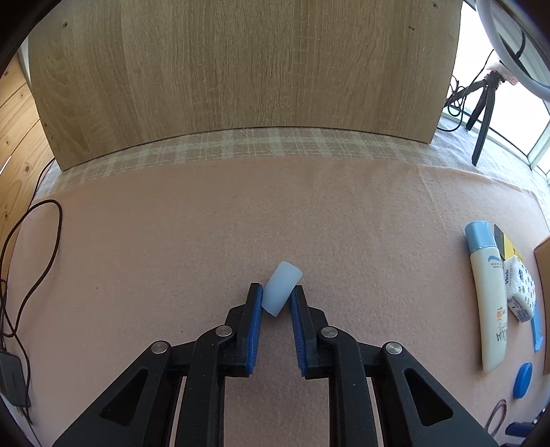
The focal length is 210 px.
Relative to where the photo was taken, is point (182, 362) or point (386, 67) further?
point (386, 67)

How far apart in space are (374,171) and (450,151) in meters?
0.191

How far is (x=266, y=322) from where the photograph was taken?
0.112m

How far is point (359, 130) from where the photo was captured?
21.3cm

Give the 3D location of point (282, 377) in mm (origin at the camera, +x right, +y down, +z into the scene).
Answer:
(4, 84, 94)

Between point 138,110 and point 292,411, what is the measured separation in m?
0.275

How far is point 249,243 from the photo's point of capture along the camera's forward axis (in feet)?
0.448

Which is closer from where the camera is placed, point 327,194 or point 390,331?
point 390,331

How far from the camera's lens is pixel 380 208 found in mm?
157

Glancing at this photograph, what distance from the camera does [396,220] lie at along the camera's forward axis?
152mm

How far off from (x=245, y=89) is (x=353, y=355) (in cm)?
21.0

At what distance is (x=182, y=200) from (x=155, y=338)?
10.2 centimetres

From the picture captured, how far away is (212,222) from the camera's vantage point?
0.144m

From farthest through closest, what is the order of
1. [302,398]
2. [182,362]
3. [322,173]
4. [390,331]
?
1. [322,173]
2. [390,331]
3. [302,398]
4. [182,362]

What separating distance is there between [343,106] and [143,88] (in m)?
0.202

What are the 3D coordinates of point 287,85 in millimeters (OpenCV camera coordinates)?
(12, -130, 170)

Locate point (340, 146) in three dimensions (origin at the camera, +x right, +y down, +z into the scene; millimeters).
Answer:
(65, -77, 195)

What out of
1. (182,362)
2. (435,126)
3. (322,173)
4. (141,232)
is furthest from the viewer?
(435,126)

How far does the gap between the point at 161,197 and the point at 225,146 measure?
75 mm

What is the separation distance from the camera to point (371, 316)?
113 millimetres

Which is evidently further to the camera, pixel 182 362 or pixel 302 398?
pixel 302 398

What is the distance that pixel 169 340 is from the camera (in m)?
0.101

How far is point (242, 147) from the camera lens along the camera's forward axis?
18.7 cm
